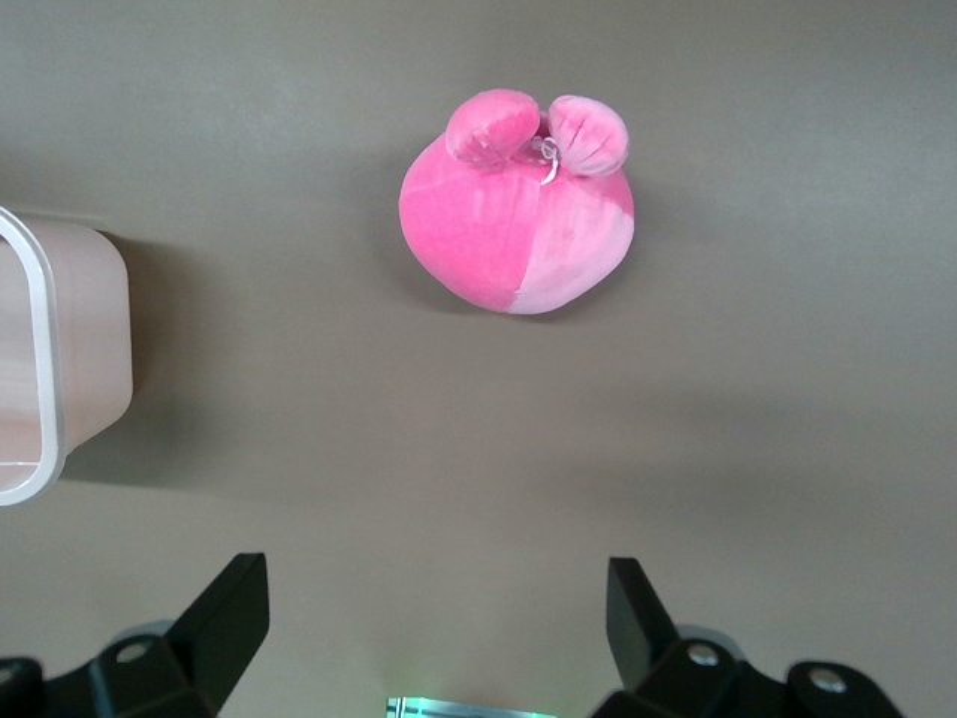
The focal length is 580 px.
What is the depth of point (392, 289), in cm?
54.8
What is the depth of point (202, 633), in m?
0.11
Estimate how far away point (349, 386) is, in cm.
57.0
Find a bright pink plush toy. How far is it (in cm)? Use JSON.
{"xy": [516, 205], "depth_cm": 39.3}
